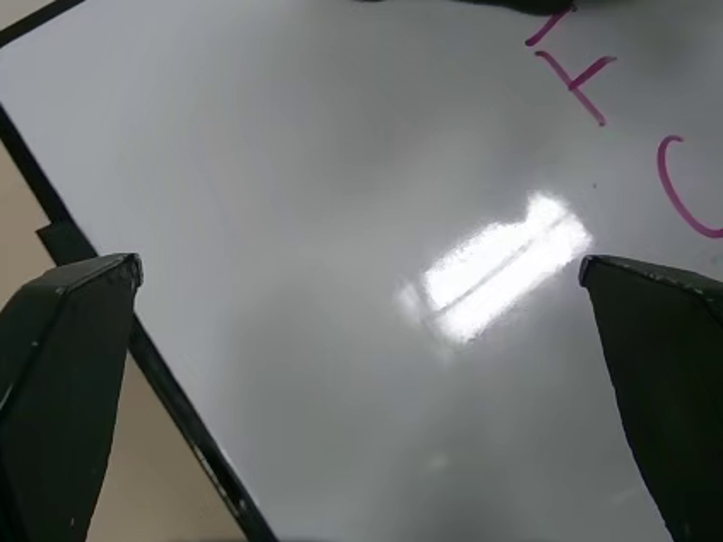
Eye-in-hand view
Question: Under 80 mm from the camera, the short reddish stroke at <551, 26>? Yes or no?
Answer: no

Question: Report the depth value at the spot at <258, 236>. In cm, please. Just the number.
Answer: 16.0

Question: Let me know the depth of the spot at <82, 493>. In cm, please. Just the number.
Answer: 7.8

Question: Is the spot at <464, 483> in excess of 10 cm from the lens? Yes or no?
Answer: yes

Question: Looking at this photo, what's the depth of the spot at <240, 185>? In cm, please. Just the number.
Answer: 16.3

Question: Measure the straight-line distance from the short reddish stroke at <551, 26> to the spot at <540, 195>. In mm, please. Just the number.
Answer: 51

